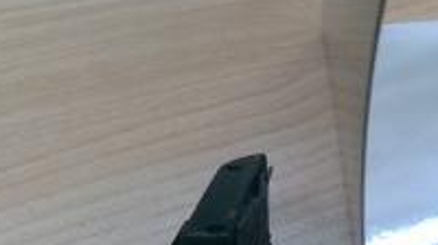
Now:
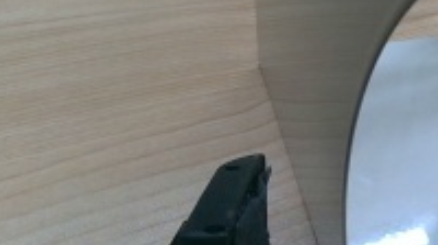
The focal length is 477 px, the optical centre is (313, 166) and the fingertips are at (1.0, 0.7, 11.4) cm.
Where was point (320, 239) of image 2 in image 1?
[354, 225]
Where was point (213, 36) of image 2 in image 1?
[244, 12]
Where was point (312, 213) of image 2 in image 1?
[350, 195]
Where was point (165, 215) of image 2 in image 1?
[190, 197]
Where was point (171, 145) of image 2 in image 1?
[200, 125]
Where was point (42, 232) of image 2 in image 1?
[69, 213]
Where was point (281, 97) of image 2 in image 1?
[314, 76]
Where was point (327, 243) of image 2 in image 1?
[358, 231]
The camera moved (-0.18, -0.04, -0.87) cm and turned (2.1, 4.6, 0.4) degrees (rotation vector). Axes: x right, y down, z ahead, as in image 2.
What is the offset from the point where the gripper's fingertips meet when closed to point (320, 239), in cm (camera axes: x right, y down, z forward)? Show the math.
In image 1: (354, 225)
Lens distortion: small
With the camera's turn undone = (354, 225) rotated by (-2.1, -4.6, -0.4) degrees = (316, 242)
Disparity in x = 316 - 320 = -4 px, too small to triangulate
Depth ~ 13.5 cm
Right of the camera = (x - centre x) * depth / focal length = (320 - 313) * 13.5 / 477 = 0.2 cm
Down from the camera = (y - centre y) * depth / focal length = (239 - 166) * 13.5 / 477 = 2.1 cm
From the fingertips = (right, down, depth) - fingertips = (0.2, 2.1, 13.5) - (1.0, 0.7, 11.4) = (-0.8, 1.4, 2.1) cm
If I closed now, would that point be between the fingertips? no
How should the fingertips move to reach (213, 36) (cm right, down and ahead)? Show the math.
In image 1: (244, 12)
Lens distortion: small
With the camera's turn undone = (244, 12) rotated by (-2.1, -4.6, -0.4) degrees = (204, 30)
Disparity in x = 204 - 213 = -9 px, too small to triangulate
Depth ~ 20.7 cm
Right of the camera = (x - centre x) * depth / focal length = (213 - 313) * 20.7 / 477 = -4.3 cm
Down from the camera = (y - centre y) * depth / focal length = (36 - 166) * 20.7 / 477 = -5.6 cm
From the fingertips = (right, down, depth) - fingertips = (-4.3, -5.6, 20.7) - (1.0, 0.7, 11.4) = (-5.3, -6.3, 9.3) cm
If I closed now, would that point be between the fingertips? no
